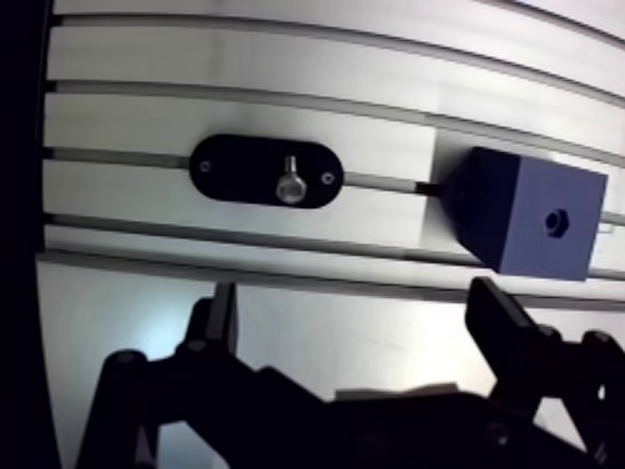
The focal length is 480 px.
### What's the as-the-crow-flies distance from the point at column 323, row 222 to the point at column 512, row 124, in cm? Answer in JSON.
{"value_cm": 16.1}

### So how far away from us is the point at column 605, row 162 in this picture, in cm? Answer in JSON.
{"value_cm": 35.0}

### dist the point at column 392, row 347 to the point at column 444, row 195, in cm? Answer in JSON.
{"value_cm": 12.0}

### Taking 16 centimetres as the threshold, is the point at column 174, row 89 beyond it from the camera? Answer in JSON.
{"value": true}

